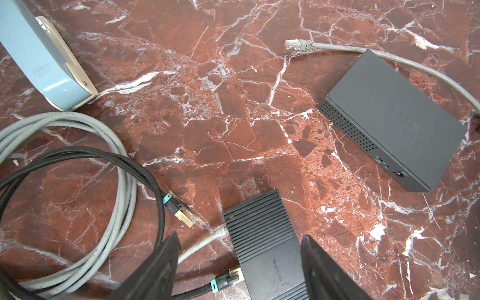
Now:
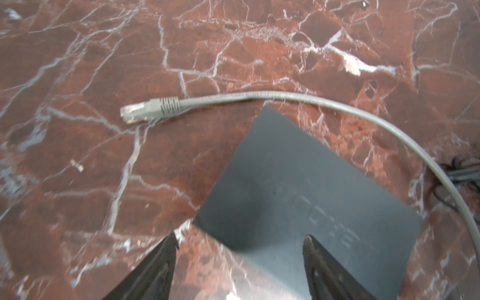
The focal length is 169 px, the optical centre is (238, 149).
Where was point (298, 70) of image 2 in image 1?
[383, 41]
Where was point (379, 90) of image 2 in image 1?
[440, 60]
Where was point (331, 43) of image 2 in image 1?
[406, 28]
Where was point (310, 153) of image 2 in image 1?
[394, 78]
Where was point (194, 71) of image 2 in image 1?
[318, 32]
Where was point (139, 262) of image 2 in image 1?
[283, 123]
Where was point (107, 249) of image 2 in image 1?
[268, 113]
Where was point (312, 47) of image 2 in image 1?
[393, 28]
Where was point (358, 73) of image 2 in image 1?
[424, 48]
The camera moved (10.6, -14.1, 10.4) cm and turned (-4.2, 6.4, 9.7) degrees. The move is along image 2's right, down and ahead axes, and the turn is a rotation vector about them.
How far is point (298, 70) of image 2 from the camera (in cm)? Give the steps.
Match in image 1: (383, 41)
Lens distortion: small, but non-square pixels can throw off triangulation
Estimated depth ≈ 17.6 cm
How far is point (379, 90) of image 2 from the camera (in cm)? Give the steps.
Match in image 1: (440, 60)
Lens distortion: small, but non-square pixels can throw off triangulation
Estimated depth ≈ 18.5 cm
